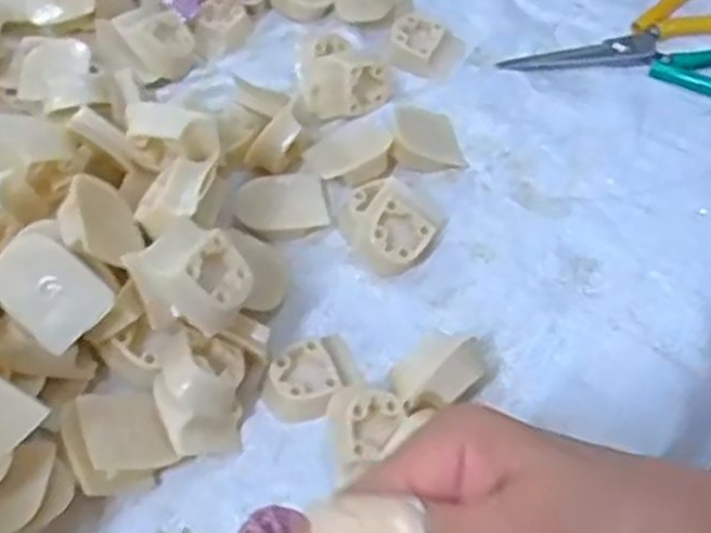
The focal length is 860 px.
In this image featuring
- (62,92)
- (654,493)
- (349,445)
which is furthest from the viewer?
(62,92)

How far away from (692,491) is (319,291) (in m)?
0.247

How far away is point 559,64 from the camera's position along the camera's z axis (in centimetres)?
52.3

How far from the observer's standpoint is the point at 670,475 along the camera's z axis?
224 mm

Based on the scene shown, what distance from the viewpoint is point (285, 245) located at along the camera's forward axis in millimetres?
448

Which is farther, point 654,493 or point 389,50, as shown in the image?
point 389,50

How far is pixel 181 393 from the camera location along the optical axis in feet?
1.196

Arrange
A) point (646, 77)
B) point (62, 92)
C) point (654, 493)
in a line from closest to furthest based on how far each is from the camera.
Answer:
point (654, 493), point (62, 92), point (646, 77)

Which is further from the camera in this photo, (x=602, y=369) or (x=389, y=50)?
(x=389, y=50)

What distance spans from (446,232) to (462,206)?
0.072 feet

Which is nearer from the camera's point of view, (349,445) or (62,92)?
(349,445)

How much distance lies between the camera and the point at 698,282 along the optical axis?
43.7 cm

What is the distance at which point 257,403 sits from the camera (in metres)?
0.403

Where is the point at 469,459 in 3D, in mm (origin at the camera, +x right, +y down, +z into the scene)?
(30, 51, 226)

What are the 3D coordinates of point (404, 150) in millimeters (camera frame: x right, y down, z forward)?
(27, -63, 464)

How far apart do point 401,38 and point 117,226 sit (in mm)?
227

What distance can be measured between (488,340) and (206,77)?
0.229 meters

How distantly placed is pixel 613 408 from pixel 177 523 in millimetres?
204

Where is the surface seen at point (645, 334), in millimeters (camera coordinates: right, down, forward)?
(141, 33, 420)

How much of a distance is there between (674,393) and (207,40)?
333 mm

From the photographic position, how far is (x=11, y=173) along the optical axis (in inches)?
14.60

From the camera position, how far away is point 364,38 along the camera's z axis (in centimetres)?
52.9

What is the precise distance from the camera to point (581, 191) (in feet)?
1.543
